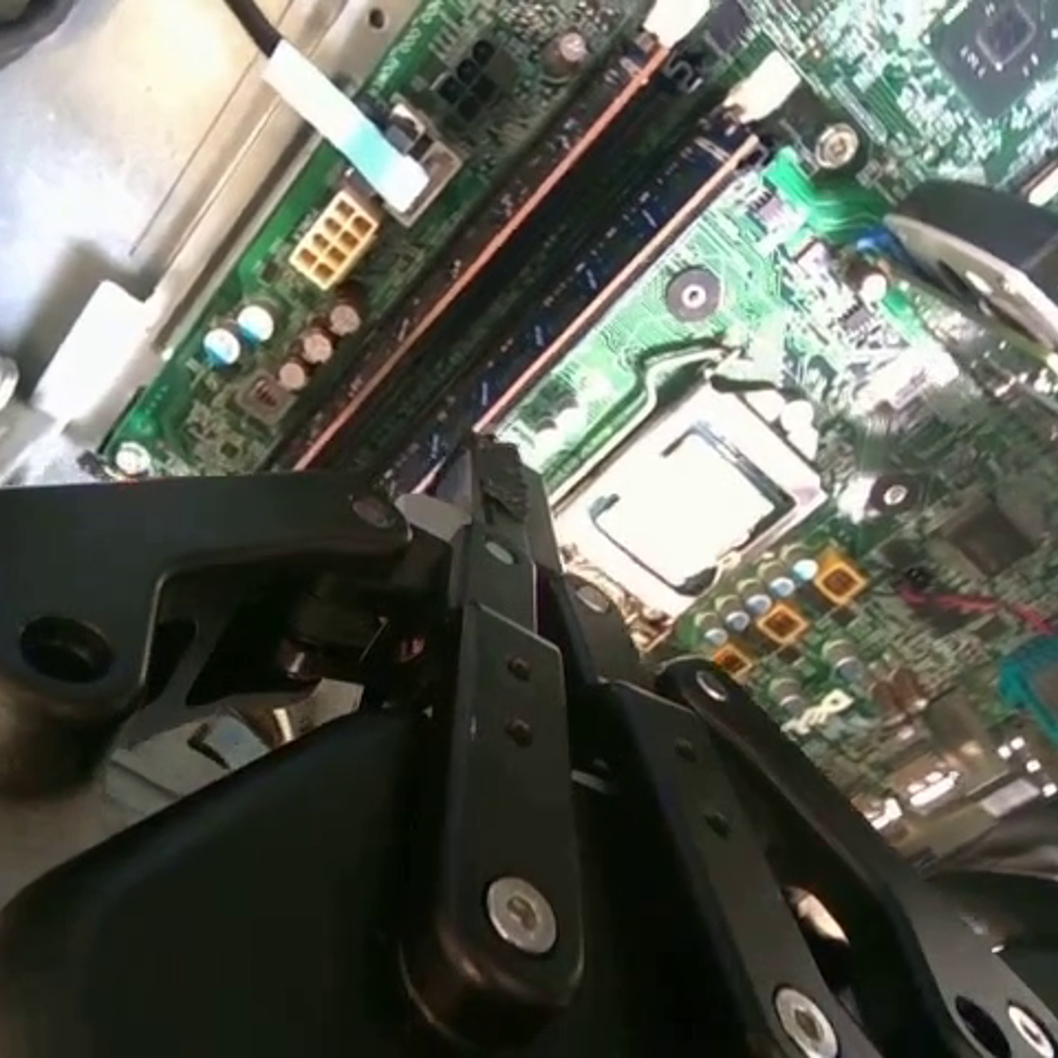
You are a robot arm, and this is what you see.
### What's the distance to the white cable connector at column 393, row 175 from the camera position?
Approximately 160 millimetres.

